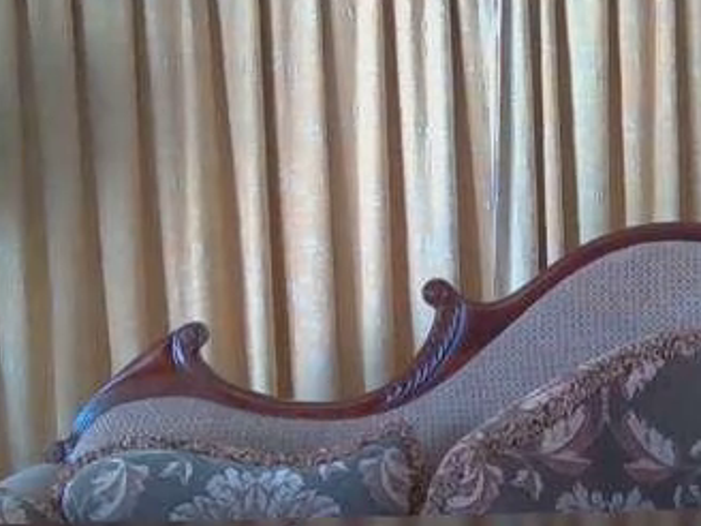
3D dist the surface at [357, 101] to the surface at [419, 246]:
0.44 meters
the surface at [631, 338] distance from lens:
1.68 meters
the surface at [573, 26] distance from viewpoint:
2.34 meters
